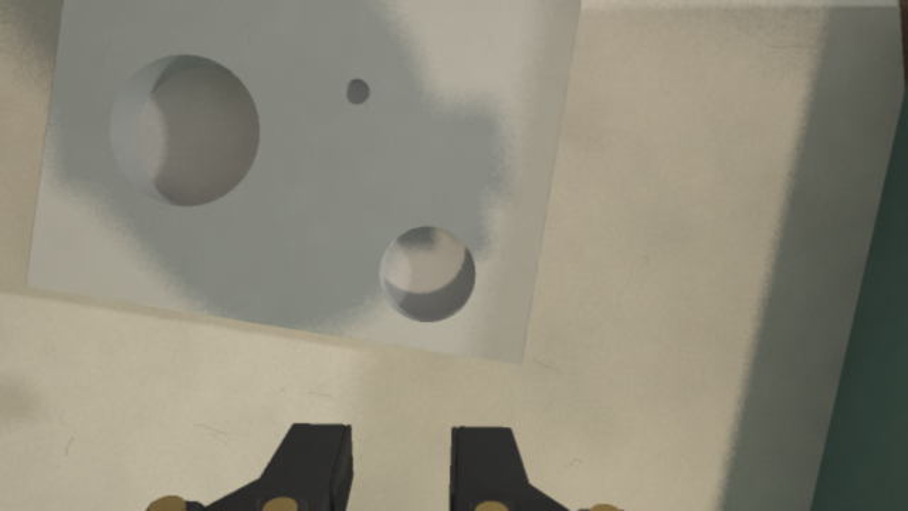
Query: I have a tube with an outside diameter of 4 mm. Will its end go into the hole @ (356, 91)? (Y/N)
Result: Y.
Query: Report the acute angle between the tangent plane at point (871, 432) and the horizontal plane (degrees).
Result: 90
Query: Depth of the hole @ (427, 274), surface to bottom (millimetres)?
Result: 8
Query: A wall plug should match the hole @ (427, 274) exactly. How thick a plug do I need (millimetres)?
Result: 21
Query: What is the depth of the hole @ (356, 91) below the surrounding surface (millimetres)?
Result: 3
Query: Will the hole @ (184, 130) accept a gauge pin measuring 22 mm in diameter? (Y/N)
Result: Y.
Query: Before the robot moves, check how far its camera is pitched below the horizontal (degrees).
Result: 87
